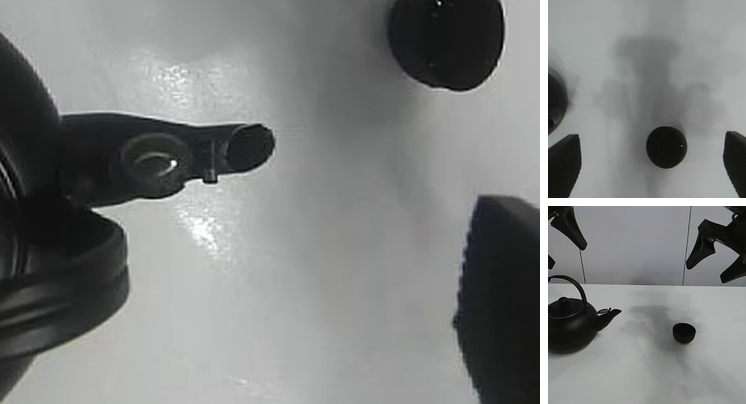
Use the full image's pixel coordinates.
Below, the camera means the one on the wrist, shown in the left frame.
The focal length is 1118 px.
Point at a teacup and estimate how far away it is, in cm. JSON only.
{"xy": [448, 32], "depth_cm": 37.0}
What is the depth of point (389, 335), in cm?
38.8
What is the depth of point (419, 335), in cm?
39.2
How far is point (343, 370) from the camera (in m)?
0.380
